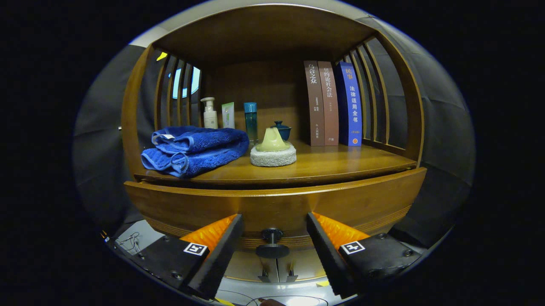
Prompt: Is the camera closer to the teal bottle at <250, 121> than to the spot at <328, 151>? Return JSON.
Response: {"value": false}

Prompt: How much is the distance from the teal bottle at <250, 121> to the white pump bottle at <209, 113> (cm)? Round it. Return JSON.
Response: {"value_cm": 14}

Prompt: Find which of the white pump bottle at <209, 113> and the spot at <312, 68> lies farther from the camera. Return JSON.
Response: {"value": "white pump bottle at <209, 113>"}

